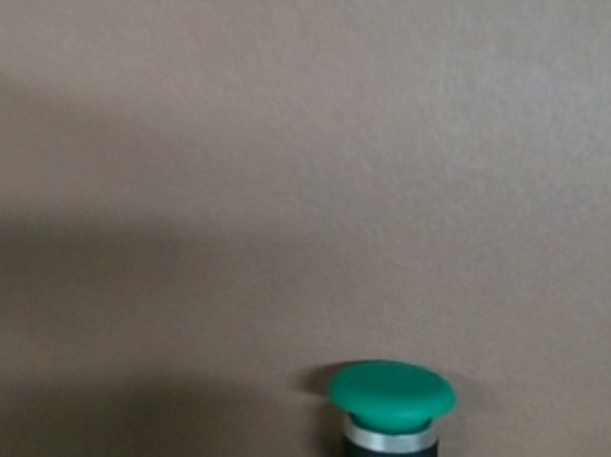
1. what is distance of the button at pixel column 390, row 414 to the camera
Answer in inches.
9.1 inches.
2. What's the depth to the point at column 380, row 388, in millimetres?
241 millimetres.
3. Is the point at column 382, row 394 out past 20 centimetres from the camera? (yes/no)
Yes.
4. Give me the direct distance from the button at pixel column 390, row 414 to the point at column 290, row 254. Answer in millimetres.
59 millimetres.
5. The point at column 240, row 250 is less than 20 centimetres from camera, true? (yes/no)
No.
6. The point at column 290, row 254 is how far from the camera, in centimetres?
25.3 centimetres.
